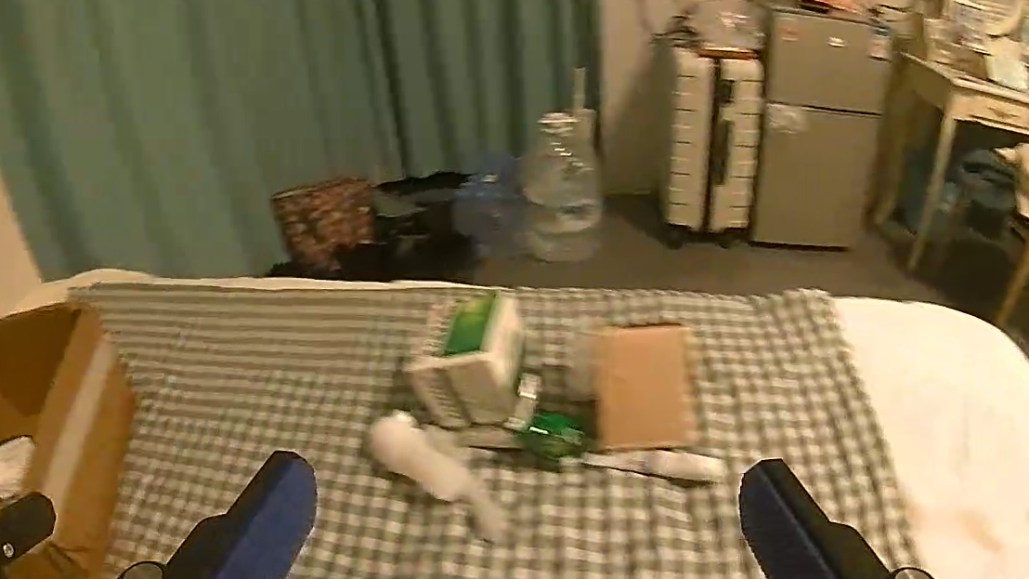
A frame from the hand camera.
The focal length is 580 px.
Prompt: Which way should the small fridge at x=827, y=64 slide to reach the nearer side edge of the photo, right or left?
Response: Right.

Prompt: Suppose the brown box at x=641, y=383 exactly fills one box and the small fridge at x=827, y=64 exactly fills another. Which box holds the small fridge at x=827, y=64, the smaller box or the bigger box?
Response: The bigger box.

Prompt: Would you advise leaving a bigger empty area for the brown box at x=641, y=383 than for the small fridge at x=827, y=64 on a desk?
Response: No.

